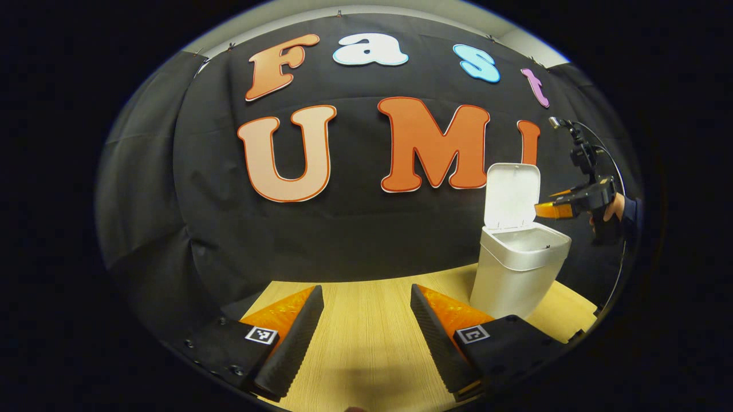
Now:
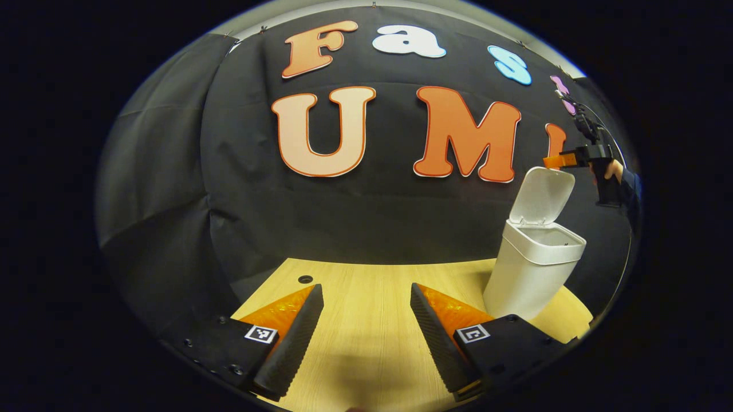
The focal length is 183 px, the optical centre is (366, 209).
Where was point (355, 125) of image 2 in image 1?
[318, 146]
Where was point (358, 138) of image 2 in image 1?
[322, 160]
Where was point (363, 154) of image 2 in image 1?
[329, 176]
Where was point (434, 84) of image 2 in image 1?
[396, 94]
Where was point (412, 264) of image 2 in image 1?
[395, 278]
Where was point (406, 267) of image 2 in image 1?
[389, 281]
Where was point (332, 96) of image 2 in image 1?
[294, 118]
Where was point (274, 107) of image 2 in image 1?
[239, 133]
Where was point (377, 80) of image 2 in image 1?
[338, 97]
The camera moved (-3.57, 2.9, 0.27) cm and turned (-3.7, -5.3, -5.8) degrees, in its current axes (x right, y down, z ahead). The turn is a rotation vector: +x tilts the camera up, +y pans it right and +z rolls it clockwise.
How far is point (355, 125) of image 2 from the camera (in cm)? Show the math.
Same point in image 1: (318, 146)
Lens distortion: too large to triangulate
Depth ≈ 45.6 cm
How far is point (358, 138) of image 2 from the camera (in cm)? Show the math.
Same point in image 1: (322, 160)
Lens distortion: too large to triangulate
Depth ≈ 47.1 cm
